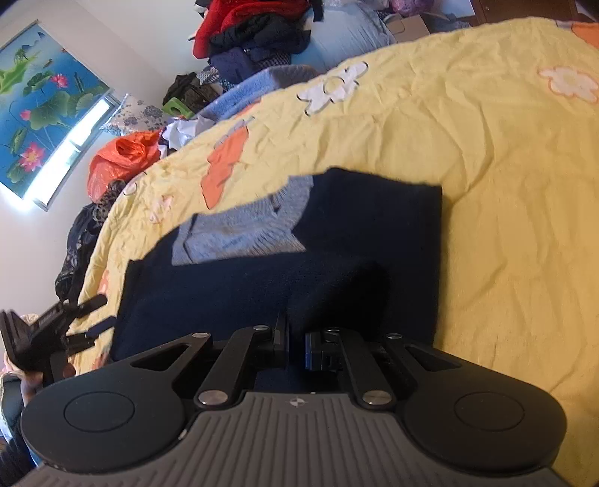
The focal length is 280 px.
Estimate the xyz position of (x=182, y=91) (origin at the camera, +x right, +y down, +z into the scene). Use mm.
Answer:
(-991, -1383, 2000)

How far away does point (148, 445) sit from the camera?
37 millimetres

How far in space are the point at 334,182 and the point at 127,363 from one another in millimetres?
192

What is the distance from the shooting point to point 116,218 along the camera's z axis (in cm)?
57.6

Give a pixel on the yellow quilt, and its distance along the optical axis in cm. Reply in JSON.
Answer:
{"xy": [505, 168], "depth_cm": 13.7}

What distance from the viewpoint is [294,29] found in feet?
3.499

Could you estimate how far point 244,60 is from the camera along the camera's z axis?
111.5 centimetres

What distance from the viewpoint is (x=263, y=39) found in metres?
1.047

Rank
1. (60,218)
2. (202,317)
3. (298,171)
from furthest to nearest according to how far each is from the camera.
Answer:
(60,218)
(298,171)
(202,317)

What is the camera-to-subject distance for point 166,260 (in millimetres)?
341

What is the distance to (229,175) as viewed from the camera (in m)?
0.349

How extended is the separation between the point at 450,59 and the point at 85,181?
7.672 feet

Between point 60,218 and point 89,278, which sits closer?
point 89,278

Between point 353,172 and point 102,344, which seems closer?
point 353,172

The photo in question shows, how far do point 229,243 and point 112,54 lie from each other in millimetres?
2830

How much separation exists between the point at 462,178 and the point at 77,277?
81.6cm

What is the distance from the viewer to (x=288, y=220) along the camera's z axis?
9.15 inches

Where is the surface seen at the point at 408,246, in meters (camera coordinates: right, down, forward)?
(0.064, -0.002, 0.150)
